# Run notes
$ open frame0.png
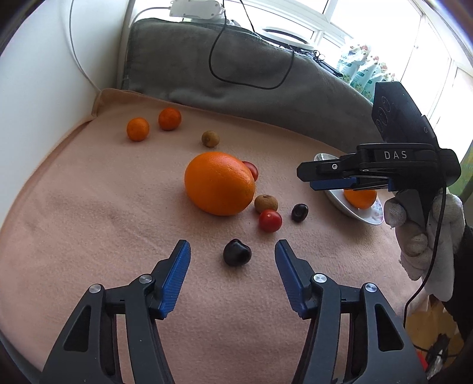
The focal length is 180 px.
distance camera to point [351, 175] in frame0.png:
14 cm
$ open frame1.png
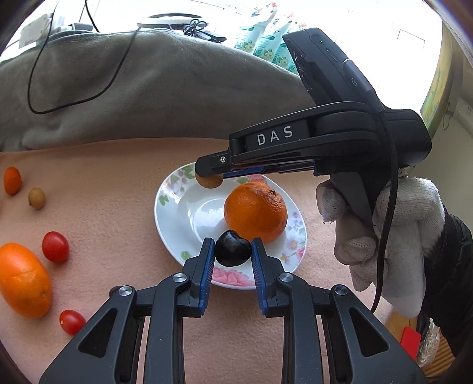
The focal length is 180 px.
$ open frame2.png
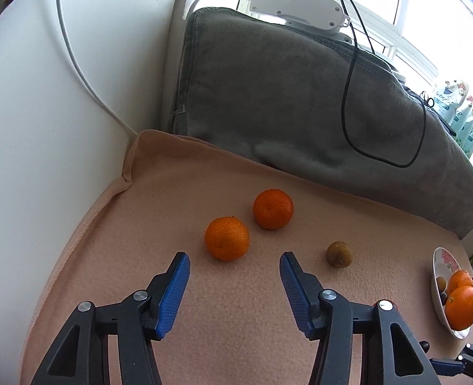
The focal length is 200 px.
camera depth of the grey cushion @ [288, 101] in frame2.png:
22 cm
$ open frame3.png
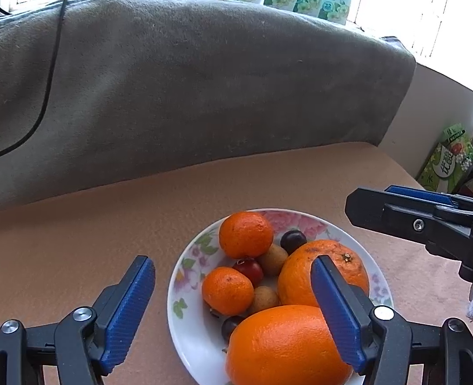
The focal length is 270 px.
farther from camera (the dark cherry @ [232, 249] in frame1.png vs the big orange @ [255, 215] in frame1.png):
The big orange
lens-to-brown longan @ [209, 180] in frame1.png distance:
17 cm
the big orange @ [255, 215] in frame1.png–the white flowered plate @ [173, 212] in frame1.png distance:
8 cm
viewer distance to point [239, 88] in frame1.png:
27 cm
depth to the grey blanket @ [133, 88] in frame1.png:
19 cm
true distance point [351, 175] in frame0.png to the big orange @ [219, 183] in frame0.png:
12 cm
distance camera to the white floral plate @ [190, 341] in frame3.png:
15 cm
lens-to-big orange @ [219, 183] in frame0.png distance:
16 cm
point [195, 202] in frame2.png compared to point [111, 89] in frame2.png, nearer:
Point [111, 89] in frame2.png
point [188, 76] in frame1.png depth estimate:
22 cm
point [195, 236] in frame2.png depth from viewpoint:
18 cm
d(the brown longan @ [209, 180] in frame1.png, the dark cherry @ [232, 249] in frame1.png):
8 cm
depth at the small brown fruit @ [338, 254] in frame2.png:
17 cm
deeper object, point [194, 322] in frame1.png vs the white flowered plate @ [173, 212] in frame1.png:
The white flowered plate @ [173, 212] in frame1.png
